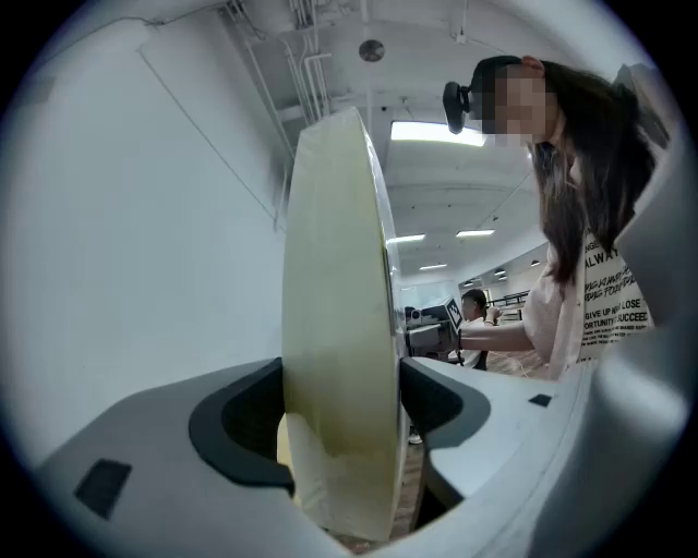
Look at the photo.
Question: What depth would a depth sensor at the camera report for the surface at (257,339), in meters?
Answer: 1.04

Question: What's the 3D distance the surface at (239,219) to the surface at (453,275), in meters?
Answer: 6.66

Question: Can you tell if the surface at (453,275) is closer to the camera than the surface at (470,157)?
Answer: No

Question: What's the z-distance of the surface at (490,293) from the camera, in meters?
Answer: 6.19

